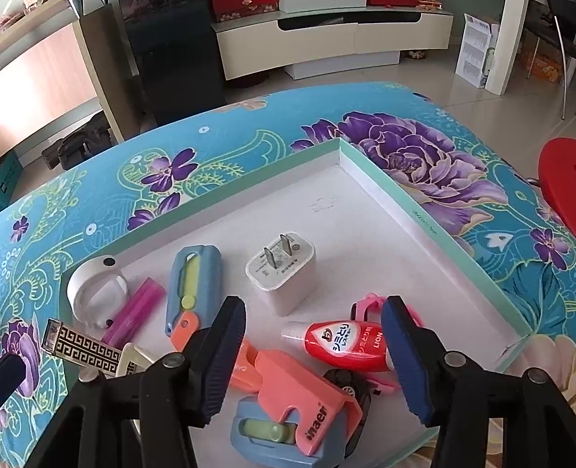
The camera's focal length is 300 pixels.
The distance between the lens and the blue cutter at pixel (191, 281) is 8.1 inches.
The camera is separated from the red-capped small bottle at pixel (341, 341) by 5.8 inches.
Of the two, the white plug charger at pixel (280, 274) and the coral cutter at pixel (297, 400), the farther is the white plug charger.
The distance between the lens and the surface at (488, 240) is 8.2 inches.
